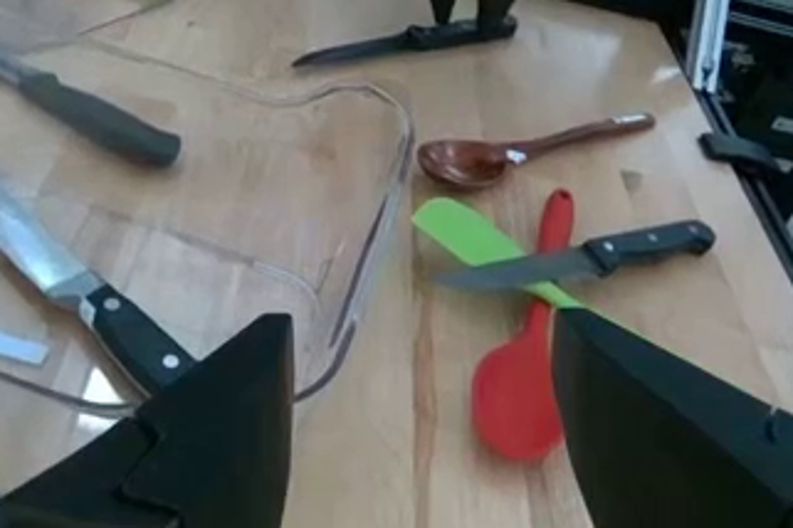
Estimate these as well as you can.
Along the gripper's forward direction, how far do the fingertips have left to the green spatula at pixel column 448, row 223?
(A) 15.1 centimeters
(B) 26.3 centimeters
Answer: B
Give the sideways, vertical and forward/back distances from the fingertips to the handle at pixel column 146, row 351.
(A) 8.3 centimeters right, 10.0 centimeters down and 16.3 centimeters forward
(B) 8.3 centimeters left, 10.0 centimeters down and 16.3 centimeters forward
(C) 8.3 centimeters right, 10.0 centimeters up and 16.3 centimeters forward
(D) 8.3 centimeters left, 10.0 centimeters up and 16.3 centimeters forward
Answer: B
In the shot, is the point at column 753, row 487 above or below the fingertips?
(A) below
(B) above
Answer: A
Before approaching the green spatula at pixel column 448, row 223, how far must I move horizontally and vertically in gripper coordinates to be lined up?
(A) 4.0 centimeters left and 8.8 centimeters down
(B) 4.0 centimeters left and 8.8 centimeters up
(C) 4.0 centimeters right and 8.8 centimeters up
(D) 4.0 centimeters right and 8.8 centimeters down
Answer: D
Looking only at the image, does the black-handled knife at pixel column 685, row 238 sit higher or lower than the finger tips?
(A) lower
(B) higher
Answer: B
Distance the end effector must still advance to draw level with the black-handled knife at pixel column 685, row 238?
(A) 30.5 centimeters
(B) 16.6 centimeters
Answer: A
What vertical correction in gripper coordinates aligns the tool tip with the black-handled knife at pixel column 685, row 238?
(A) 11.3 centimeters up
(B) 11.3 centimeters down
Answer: B
